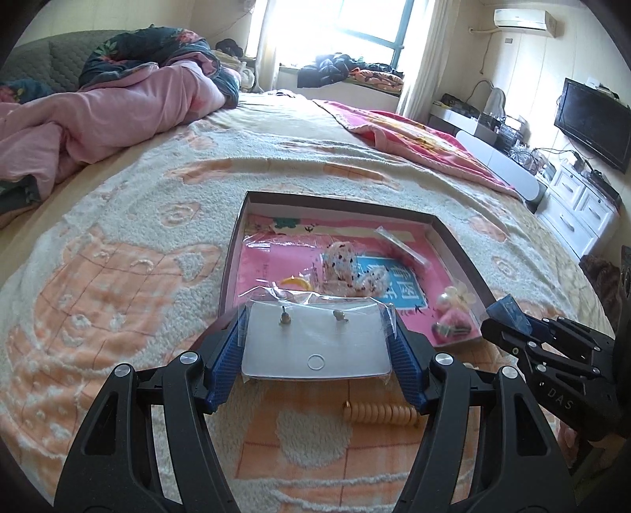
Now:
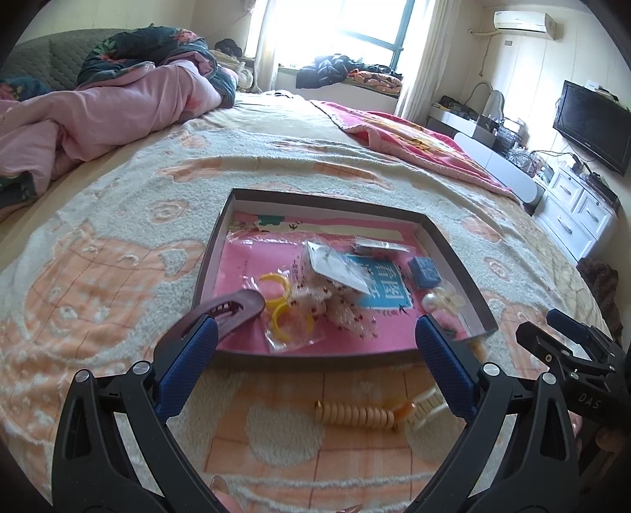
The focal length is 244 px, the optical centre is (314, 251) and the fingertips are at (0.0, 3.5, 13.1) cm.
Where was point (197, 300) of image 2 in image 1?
[222, 304]
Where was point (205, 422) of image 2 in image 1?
[235, 428]
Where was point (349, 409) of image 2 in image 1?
[375, 407]
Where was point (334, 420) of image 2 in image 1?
[361, 419]
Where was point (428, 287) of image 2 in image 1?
[441, 287]
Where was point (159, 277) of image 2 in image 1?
[177, 282]
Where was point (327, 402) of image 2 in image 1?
[354, 401]
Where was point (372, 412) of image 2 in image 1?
[396, 410]
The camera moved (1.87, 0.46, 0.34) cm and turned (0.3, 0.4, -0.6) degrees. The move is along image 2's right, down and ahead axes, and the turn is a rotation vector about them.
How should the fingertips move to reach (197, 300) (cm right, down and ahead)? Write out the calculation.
Same point in image 1: (222, 304)
Lens distortion: too large to triangulate
Estimated depth ≈ 17.2 cm
Right of the camera ≈ -9.2 cm
Down from the camera ≈ 3.8 cm
Offset = (right, down, depth) − fingertips = (-9.2, 3.8, 17.2) − (0.0, 3.5, 13.1) = (-9.2, 0.3, 4.1) cm
Between the fingers? no
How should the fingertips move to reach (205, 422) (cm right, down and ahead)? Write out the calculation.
Same point in image 1: (235, 428)
Lens distortion: too large to triangulate
Estimated depth ≈ 12.8 cm
Right of the camera ≈ -7.7 cm
Down from the camera ≈ 12.2 cm
Offset = (right, down, depth) − fingertips = (-7.7, 12.2, 12.8) − (0.0, 3.5, 13.1) = (-7.7, 8.7, -0.3) cm
Between the fingers? no
